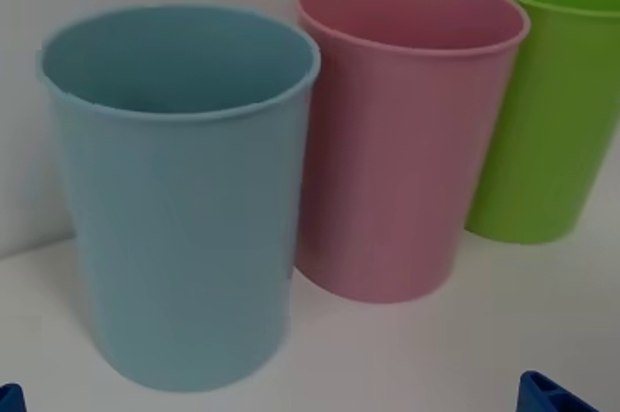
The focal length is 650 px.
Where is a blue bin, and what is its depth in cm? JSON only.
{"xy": [182, 166], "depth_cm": 33.6}
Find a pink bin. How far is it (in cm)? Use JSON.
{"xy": [406, 100], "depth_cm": 41.9}
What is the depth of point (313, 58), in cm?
37.8
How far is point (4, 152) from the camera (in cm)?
50.6
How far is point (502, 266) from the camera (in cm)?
57.7
